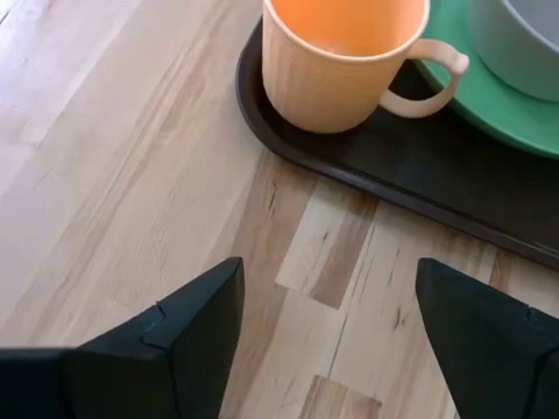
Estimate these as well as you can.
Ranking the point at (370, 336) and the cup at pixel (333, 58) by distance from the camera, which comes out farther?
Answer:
point at (370, 336)
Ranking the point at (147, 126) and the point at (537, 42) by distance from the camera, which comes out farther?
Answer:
point at (147, 126)
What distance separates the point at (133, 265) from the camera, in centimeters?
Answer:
23.7
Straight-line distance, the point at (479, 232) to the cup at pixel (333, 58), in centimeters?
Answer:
14.5
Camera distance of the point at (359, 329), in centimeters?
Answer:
23.2
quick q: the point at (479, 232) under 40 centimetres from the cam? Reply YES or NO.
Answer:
YES
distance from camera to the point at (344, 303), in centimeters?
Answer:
23.6
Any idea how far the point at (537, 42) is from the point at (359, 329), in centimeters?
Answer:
20.4
